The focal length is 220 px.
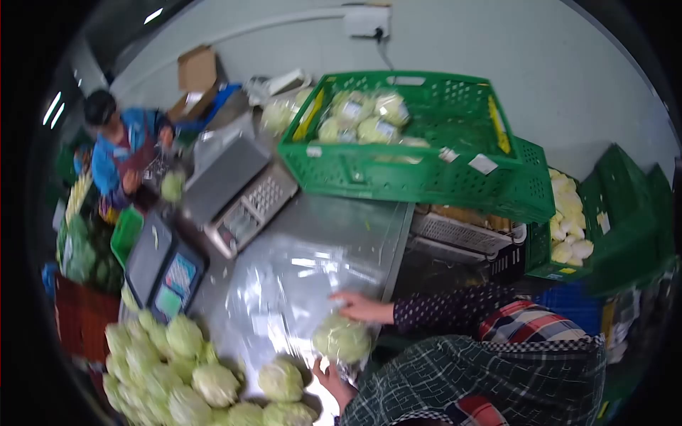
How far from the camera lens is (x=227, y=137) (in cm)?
87.7

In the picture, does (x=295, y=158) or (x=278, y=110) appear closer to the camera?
(x=295, y=158)

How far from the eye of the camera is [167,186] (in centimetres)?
64.8

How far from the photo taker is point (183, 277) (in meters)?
0.52

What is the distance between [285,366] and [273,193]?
50.9 cm

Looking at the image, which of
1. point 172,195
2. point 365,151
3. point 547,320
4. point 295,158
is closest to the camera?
point 547,320

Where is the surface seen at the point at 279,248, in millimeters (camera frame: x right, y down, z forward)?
(-242, 127, 621)

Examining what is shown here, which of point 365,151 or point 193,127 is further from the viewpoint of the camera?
point 193,127

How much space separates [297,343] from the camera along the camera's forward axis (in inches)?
18.89

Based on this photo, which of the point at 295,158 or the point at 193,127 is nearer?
the point at 295,158

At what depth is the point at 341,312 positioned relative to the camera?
449mm

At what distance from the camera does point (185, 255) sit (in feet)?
1.79

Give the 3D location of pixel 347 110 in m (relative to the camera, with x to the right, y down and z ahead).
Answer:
(-0.039, -0.326, 0.689)

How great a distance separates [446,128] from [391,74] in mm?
296

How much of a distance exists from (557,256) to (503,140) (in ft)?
2.41

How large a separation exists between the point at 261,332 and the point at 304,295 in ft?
0.58

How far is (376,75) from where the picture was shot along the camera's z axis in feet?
2.20

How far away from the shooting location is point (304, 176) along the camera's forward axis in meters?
0.64

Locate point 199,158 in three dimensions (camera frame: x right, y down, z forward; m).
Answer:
(-0.769, -0.231, 0.825)

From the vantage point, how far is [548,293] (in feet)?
3.69

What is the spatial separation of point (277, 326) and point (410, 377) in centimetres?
42.7

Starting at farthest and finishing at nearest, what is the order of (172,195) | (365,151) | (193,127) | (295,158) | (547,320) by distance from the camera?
(193,127) > (172,195) > (295,158) > (365,151) > (547,320)

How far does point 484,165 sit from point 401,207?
1.001ft
